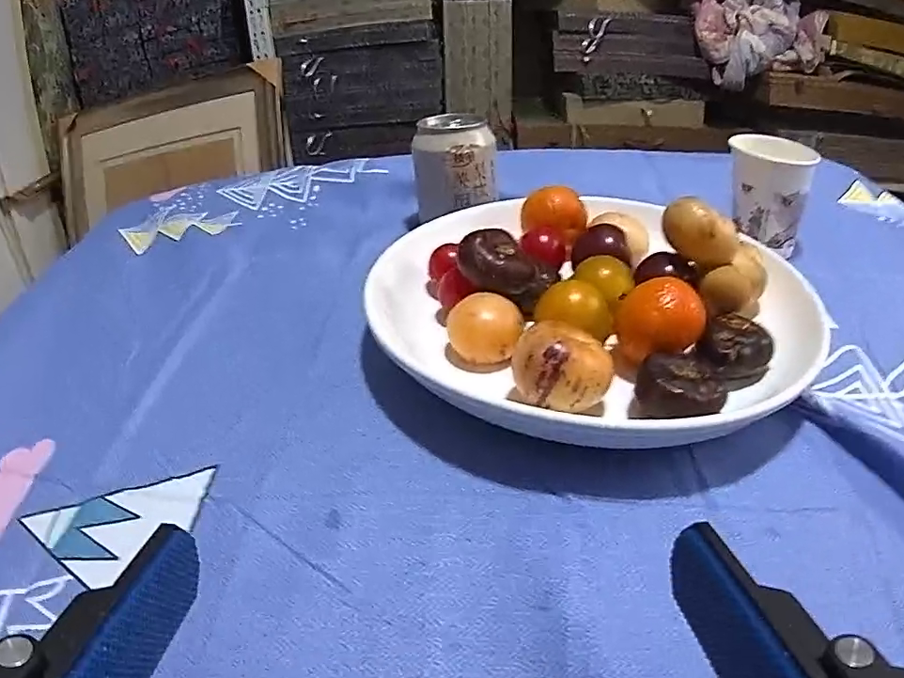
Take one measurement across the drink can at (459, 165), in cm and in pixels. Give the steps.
Real size ≈ 6.1 cm
Edge pixels: (414, 170), (496, 162)
Size in the image = √((496 − 414)² + (170 − 162)²) = 82 px
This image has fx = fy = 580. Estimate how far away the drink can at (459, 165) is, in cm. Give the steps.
Distance = focal length × real size ÷ size in the image = 580 × 6.1 ÷ 82 = 43.1 cm
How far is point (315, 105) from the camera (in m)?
1.301
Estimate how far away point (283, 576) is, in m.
0.206
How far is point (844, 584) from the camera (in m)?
0.170
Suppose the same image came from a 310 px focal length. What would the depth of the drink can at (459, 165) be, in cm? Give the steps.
Distance = focal length × real size ÷ size in the image = 310 × 6.1 ÷ 82 = 23.1 cm
